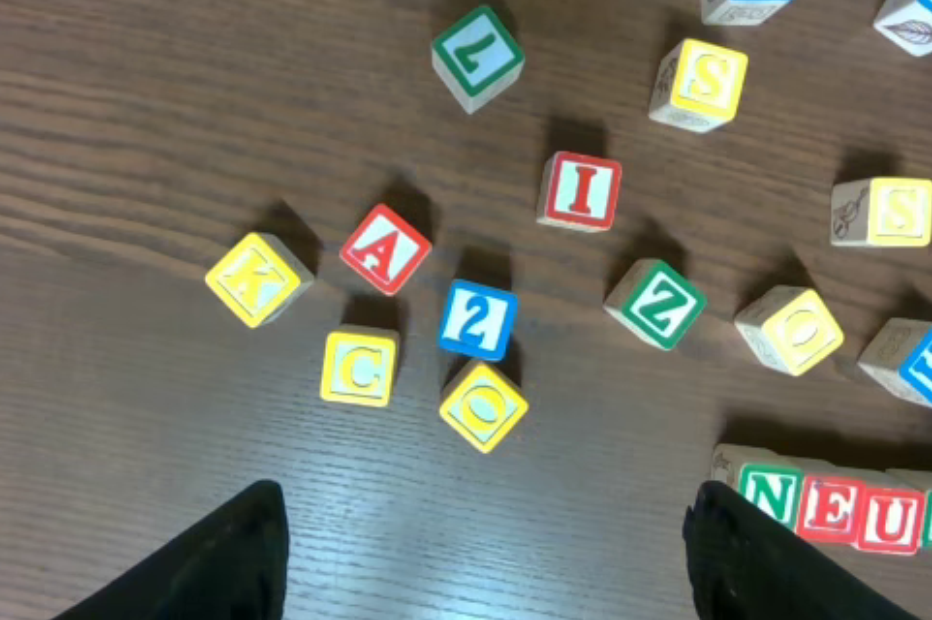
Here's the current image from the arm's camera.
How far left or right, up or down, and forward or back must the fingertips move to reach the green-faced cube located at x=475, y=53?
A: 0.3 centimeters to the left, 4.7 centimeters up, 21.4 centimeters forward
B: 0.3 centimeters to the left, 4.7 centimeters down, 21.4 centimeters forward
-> A
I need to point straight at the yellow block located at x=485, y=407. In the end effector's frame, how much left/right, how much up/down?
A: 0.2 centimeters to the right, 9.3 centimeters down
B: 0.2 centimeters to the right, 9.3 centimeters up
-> A
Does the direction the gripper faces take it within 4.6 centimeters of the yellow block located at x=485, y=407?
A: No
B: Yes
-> A
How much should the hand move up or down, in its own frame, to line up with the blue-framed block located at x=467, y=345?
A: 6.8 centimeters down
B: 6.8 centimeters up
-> A
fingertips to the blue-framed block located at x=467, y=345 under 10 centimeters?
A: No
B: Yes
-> A
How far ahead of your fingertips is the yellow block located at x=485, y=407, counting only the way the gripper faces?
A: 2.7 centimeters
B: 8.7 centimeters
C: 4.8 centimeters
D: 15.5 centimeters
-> D
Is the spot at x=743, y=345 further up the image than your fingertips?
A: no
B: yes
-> B
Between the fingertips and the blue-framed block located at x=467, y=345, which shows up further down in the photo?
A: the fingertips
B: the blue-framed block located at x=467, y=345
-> A
